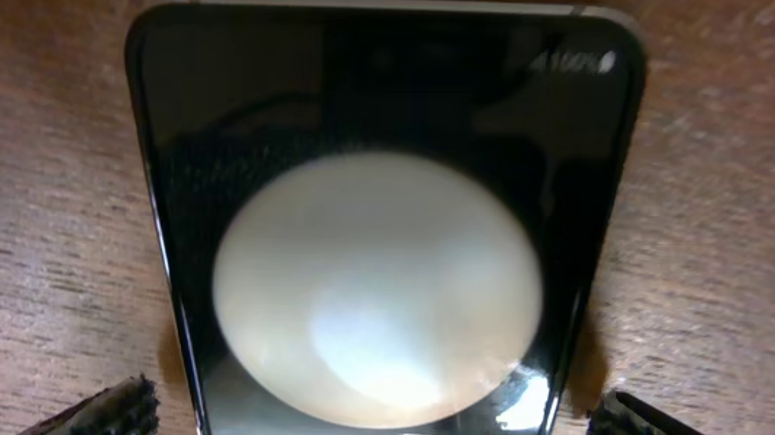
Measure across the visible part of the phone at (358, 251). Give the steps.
True size ~ 7.1 cm
Edge pixels: (162, 251), (599, 251)
Apparent size = 599 - 162 = 437 px
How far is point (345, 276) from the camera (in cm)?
7.9
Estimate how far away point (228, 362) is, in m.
0.088
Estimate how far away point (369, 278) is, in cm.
7.9
